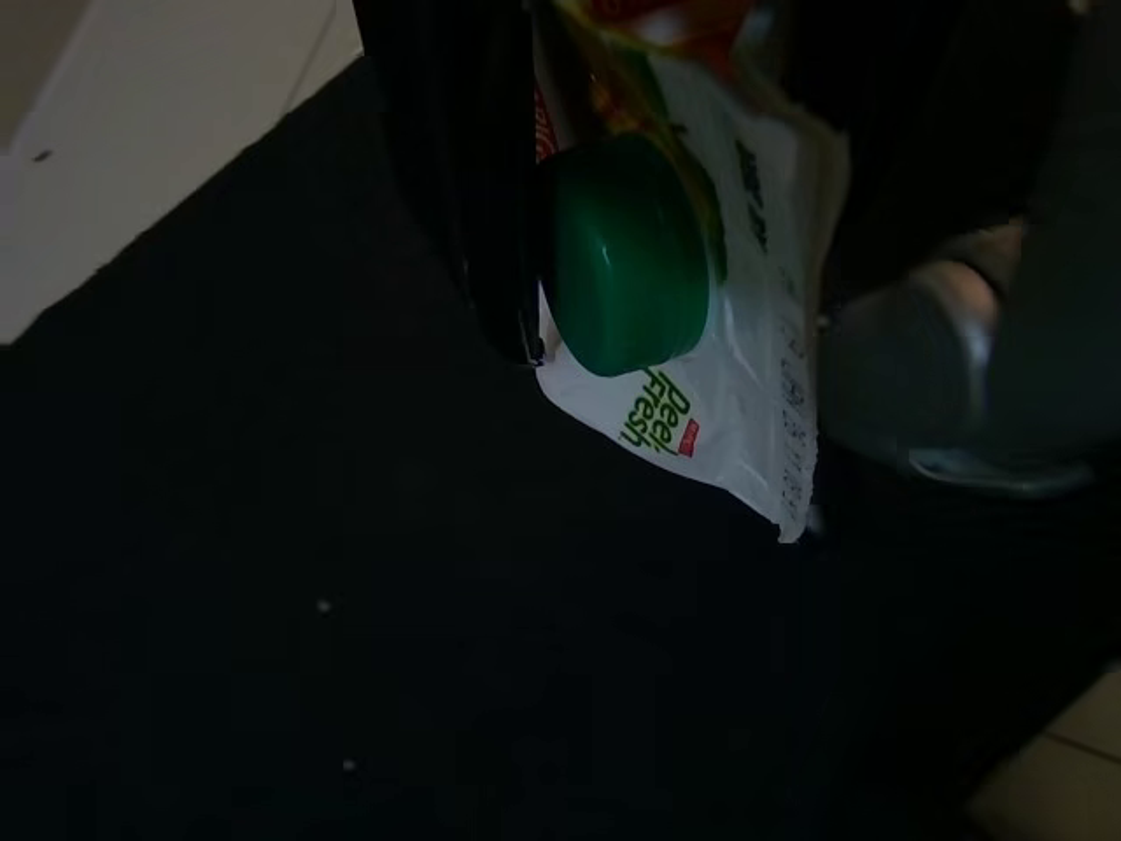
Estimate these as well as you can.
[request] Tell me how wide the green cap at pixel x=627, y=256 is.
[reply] 2.1 cm
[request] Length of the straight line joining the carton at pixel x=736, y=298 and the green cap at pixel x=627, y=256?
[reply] 1.3 cm
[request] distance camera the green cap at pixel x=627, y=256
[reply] 7.6 cm
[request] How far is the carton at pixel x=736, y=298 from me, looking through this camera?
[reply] 7.8 cm
